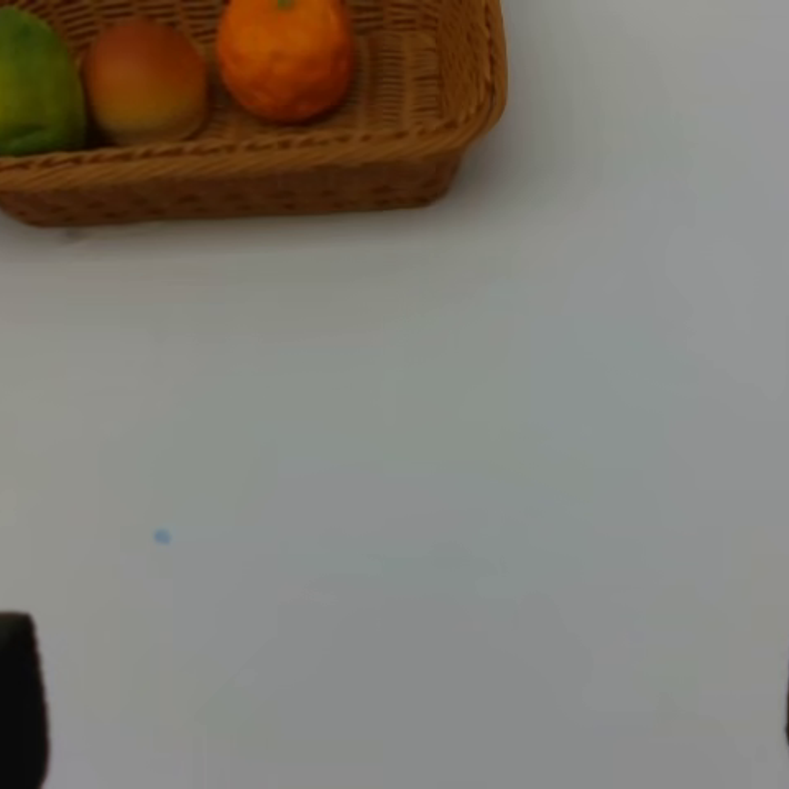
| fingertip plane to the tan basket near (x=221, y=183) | 390 mm |
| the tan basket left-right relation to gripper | left |
